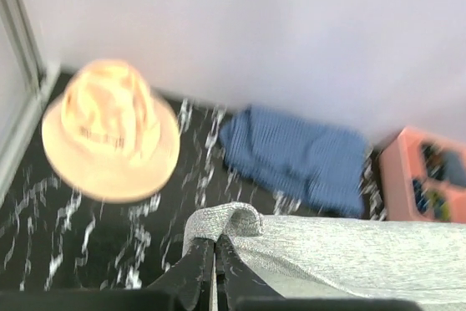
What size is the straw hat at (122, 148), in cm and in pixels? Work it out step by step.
Physical size ≈ 23.0 cm
Endpoints: (65, 91), (161, 186)
Size in pixels = √((161 - 65)² + (186 - 91)²) = 135 px
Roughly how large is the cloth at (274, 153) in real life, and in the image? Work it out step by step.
Physical size ≈ 31.2 cm
Endpoints: (220, 139), (360, 177)
Size in pixels = √((360 - 220)² + (177 - 139)²) = 145 px
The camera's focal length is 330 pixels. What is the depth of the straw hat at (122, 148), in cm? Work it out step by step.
Distance = focal length × physical size / size in pixels = 330 × 23.0 / 135 = 56.2 cm
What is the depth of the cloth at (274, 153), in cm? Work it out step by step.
Distance = focal length × physical size / size in pixels = 330 × 31.2 / 145 = 71.0 cm
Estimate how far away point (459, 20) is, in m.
0.510
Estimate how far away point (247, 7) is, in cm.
52.0
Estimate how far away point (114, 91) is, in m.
0.532
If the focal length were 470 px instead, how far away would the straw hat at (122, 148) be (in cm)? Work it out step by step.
Distance = focal length × physical size / size in pixels = 470 × 23.0 / 135 = 80.1 cm
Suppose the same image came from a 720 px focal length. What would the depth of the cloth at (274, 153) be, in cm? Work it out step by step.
Distance = focal length × physical size / size in pixels = 720 × 31.2 / 145 = 154.9 cm
